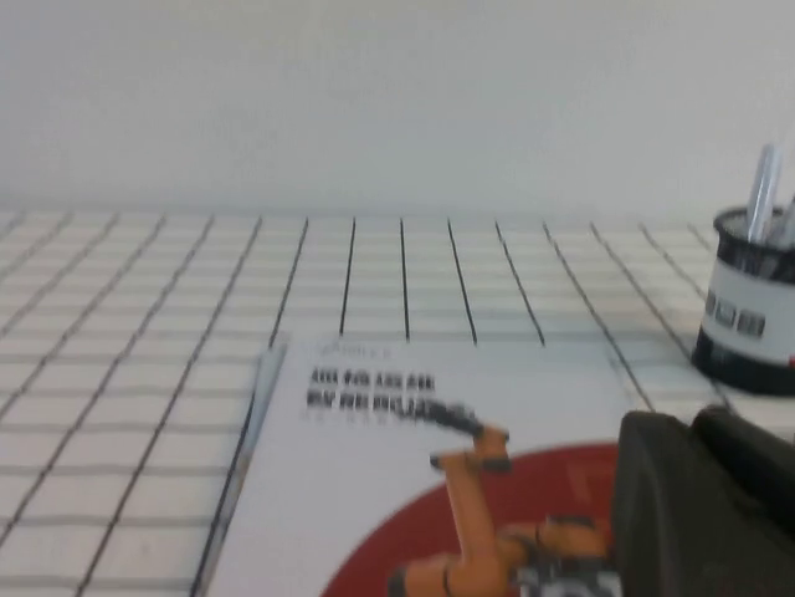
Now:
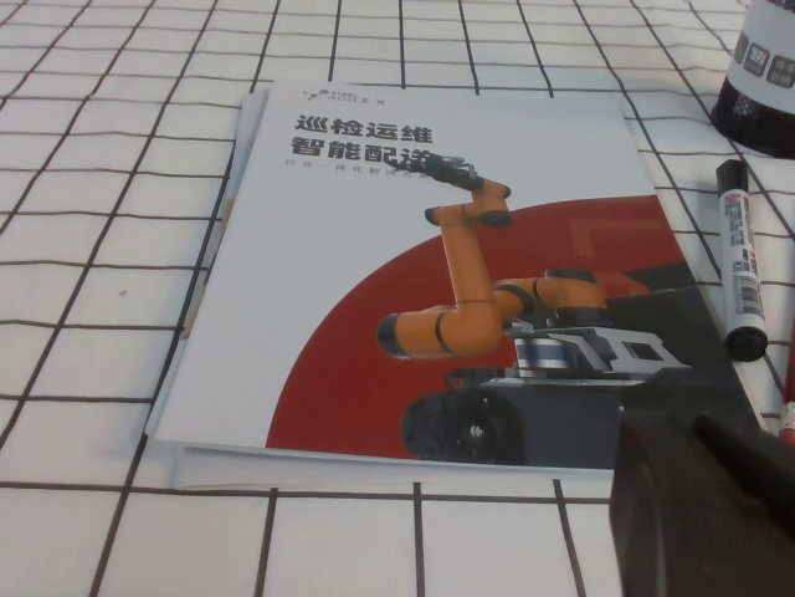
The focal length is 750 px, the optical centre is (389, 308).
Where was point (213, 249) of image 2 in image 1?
[231, 503]
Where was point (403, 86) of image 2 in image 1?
[407, 336]
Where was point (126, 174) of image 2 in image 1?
[152, 430]
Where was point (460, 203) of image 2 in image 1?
[462, 448]
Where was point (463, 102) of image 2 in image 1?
[463, 351]
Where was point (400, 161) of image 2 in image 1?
[406, 409]
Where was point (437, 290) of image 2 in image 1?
[441, 536]
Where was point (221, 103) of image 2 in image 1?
[242, 357]
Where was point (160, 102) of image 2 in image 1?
[187, 358]
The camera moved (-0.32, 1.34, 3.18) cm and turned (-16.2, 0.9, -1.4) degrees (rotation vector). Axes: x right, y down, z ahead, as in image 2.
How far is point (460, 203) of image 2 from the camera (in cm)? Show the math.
Match in image 1: (462, 448)
Lens distortion: small
Corrected for the turn = (462, 448) rotated by (16.2, -0.9, 1.4) degrees = (448, 236)
Shift in y = 236 − 203 = 33 px
Pixels from centre = 236 − 308 = -72 px
Depth = (focal length × move down − pixels from centre × move ahead) / shift = (750 × 1.34 − (-72) × 3.18) / 33 = (1005 − (-228.96)) / 33 = 1233.96 / 33 = 37.4 cm
